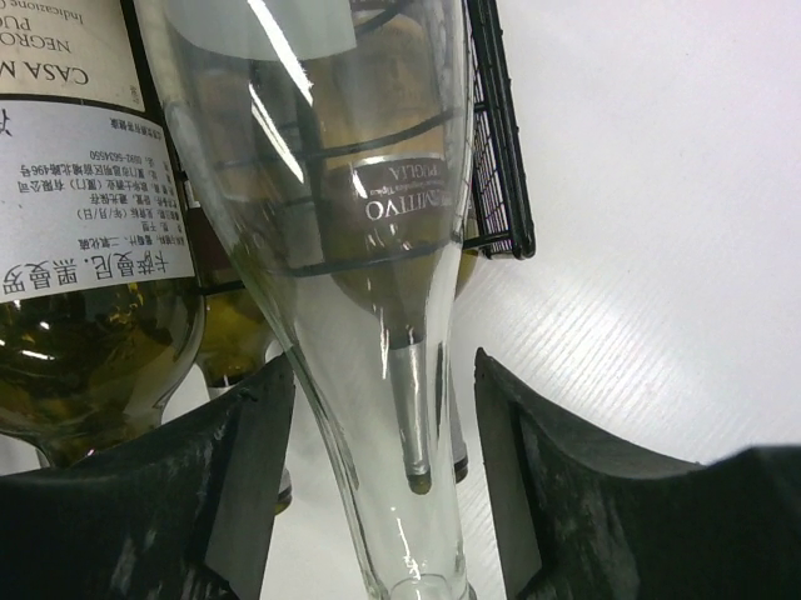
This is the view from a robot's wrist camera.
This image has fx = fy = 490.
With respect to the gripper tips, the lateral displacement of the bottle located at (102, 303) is 7 cm left.
